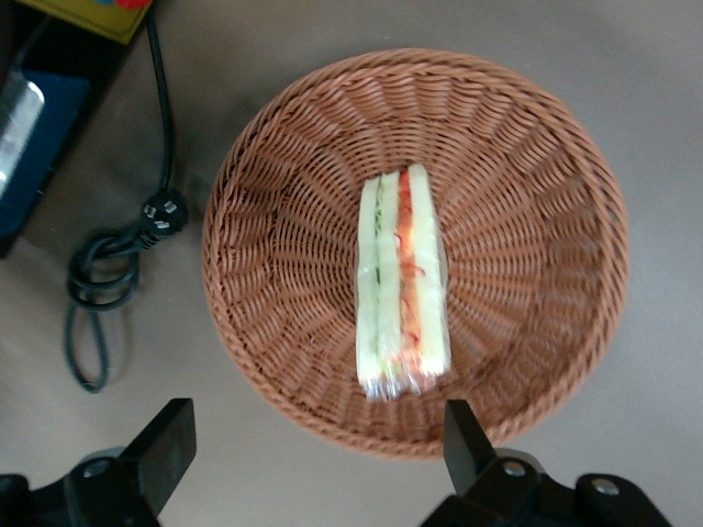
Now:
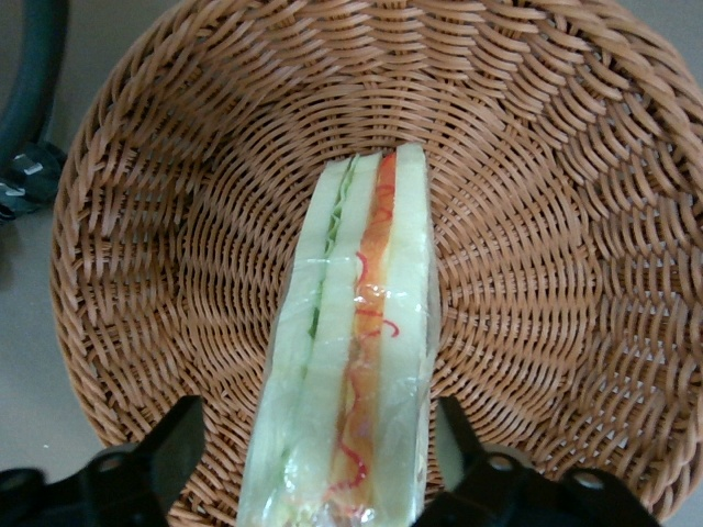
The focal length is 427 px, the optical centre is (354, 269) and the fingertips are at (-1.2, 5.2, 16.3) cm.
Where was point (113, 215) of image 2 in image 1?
[235, 231]
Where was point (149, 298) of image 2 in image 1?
[257, 282]
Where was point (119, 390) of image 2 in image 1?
[250, 342]
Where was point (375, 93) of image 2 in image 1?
[389, 133]
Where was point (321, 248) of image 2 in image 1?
[372, 234]
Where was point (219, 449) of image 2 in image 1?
[314, 376]
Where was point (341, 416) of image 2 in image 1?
[401, 318]
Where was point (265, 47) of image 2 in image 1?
[320, 117]
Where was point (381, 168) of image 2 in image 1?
[400, 181]
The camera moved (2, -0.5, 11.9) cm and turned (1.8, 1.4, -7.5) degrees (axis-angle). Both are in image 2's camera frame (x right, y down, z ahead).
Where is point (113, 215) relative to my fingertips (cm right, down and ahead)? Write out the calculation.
In image 1: (235, 231)
Lens distortion: small
Corrected for the turn = (235, 231) rotated by (-1.8, -1.4, 7.5) degrees = (229, 228)
Shift in x = 229 - 113 = 116 px
Pixels from centre = 229 - 354 = -125 px
Depth = (focal length * move right - pixels from centre * move ahead) / shift = (427 * 2 - (-125) * 11.9) / 116 = (854 - (-1487.5)) / 116 = 2341.5 / 116 = 20.2 cm
Right of the camera = (x - centre x) * depth / focal length = (113 - 354) * 20.2 / 427 = -11.4 cm
Down from the camera = (y - centre y) * depth / focal length = (215 - 269) * 20.2 / 427 = -2.6 cm
From the fingertips = (right, down, depth) - fingertips = (-11.4, -2.6, 20.2) - (-1.2, 5.2, 16.3) = (-10.2, -7.8, 3.9) cm
If I closed now, would that point be between the fingertips? no
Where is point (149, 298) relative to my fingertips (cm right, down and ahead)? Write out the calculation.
In image 1: (257, 282)
Lens distortion: small
Corrected for the turn = (257, 282) rotated by (-1.8, -1.4, 7.5) degrees = (244, 282)
Shift in x = 244 - 149 = 95 px
Pixels from centre = 244 - 354 = -110 px
Depth = (focal length * move right - pixels from centre * move ahead) / shift = (427 * 2 - (-110) * 11.9) / 95 = (854 - (-1309)) / 95 = 2163 / 95 = 22.8 cm
Right of the camera = (x - centre x) * depth / focal length = (149 - 354) * 22.8 / 427 = -10.9 cm
Down from the camera = (y - centre y) * depth / focal length = (298 - 269) * 22.8 / 427 = 1.5 cm
From the fingertips = (right, down, depth) - fingertips = (-10.9, 1.5, 22.8) - (-1.2, 5.2, 16.3) = (-9.7, -3.7, 6.5) cm
If I closed now, would that point be between the fingertips? no
